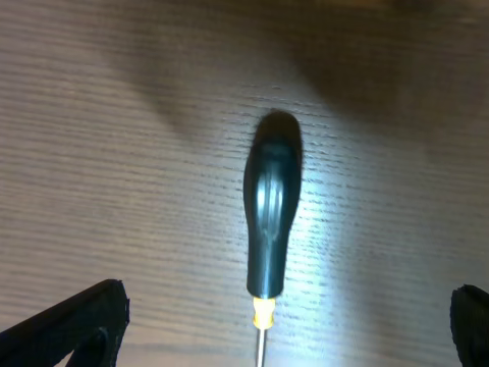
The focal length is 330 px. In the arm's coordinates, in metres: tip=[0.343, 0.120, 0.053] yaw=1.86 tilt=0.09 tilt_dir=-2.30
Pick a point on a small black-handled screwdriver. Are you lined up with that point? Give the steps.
Small black-handled screwdriver: at (273, 167)
Spot straight below the gripper: (293, 221)
Offset right in the image ≈ -0.008 m
Offset up in the image ≈ 0.024 m
Image right, in the arm's axes = (cos(yaw), sin(yaw)) = (cos(1.86), sin(1.86)) = (-0.285, 0.958)
Image up, in the arm's axes = (-sin(yaw), cos(yaw)) = (-0.958, -0.285)
Move = offset right × image right + offset up × image up = -0.008 × (-0.285, 0.958) + 0.024 × (-0.958, -0.285) = (-0.021, -0.015) m
New position = tip + move = (0.343, 0.120) + (-0.021, -0.015) = (0.322, 0.105) m
Distance to move = √((-0.021)² + (-0.015)²) = 0.026 m
Lined up (within 0.02 m)? 0.026 ≥ 0.02, so no
